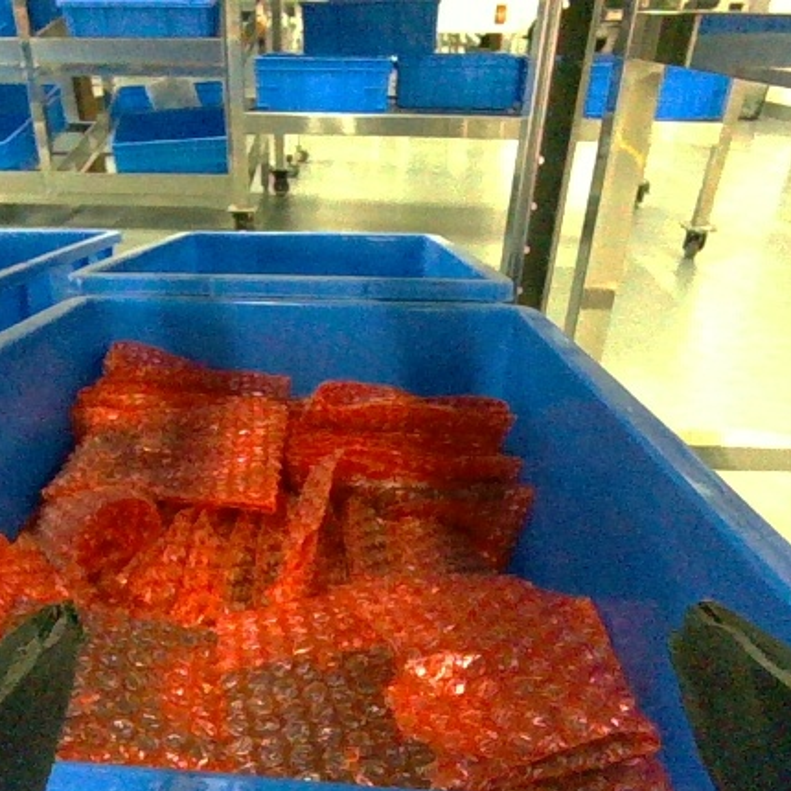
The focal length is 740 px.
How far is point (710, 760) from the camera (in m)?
0.093
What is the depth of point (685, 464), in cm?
27.0
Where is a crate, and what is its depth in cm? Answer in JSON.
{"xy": [394, 252], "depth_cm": 98.3}
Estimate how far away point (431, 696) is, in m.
0.252
